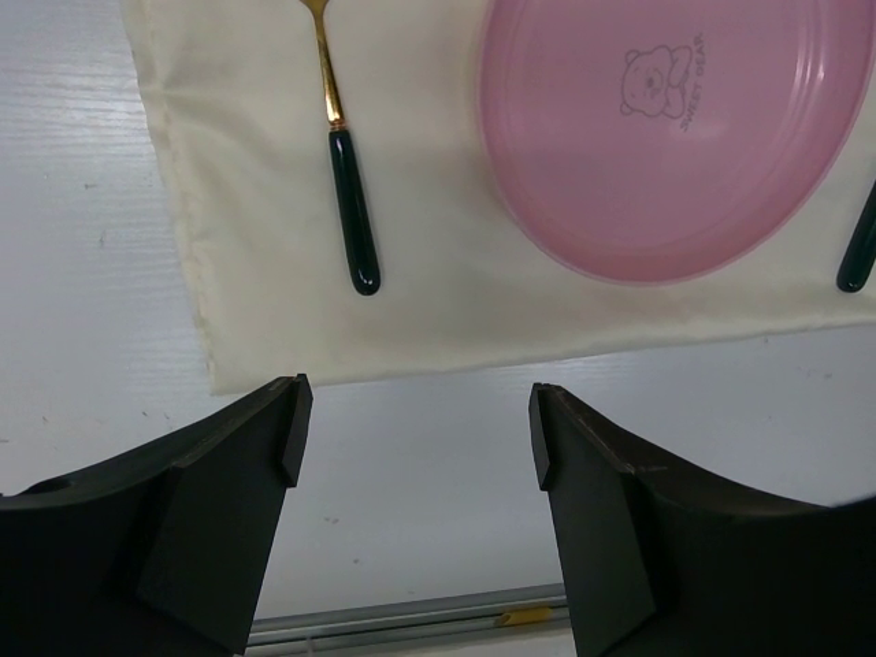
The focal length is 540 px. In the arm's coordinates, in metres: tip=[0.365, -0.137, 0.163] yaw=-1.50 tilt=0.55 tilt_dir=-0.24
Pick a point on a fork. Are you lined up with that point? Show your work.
Fork: pixel (353, 226)
Going straight down, the gripper lands at: (379, 270)
Offset right in the image ≈ -0.011 m
Offset up in the image ≈ 0.023 m
Image right, in the arm's axes = (cos(yaw), sin(yaw)) = (cos(-1.50), sin(-1.50)) = (0.071, -0.997)
Image up, in the arm's axes = (-sin(yaw), cos(yaw)) = (0.997, 0.071)
Move = offset right × image right + offset up × image up = -0.011 × (0.071, -0.997) + 0.023 × (0.997, 0.071) = (0.022, 0.013) m
New position = tip + move = (0.365, -0.137) + (0.022, 0.013) = (0.387, -0.124) m
Length of the move = √(0.022² + 0.013²) = 0.026 m
Lined up (within 0.02 m)? 0.026 ≥ 0.02, so no
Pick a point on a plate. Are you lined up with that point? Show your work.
Plate: pixel (671, 123)
Going straight down, the gripper lands at: (379, 270)
Offset right in the image ≈ 0.154 m
Offset up in the image ≈ 0.072 m
Image right, in the arm's axes = (cos(yaw), sin(yaw)) = (cos(-1.50), sin(-1.50)) = (0.071, -0.997)
Image up, in the arm's axes = (-sin(yaw), cos(yaw)) = (0.997, 0.071)
Move = offset right × image right + offset up × image up = 0.154 × (0.071, -0.997) + 0.072 × (0.997, 0.071) = (0.083, -0.148) m
New position = tip + move = (0.365, -0.137) + (0.083, -0.148) = (0.448, -0.285) m
Length of the move = √(0.083² + (-0.148)²) = 0.170 m
Lined up (within 0.02 m)? 0.170 ≥ 0.02, so no
